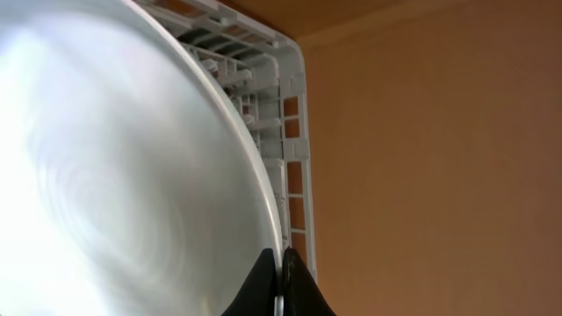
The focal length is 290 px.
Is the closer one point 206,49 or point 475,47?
point 206,49

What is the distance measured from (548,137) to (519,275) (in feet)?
0.619

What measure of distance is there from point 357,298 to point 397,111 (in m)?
0.339

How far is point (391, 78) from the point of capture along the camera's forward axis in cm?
47.5

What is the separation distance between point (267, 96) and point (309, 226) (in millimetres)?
203

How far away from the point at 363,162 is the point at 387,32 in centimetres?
22.5

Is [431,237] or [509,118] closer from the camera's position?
[509,118]

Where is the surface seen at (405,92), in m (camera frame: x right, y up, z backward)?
(0.208, 0.106, -0.463)

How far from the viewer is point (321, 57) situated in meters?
0.546

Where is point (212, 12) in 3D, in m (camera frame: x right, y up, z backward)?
(-0.067, 0.147, -0.287)

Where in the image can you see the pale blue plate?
(115,175)

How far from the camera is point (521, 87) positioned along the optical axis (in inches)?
14.95

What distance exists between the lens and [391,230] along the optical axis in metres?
0.480

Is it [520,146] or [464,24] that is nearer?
[520,146]

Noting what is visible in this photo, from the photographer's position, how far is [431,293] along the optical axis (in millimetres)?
445

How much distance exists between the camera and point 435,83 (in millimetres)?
438

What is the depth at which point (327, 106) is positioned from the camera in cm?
54.1

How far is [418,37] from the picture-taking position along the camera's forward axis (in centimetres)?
45.0
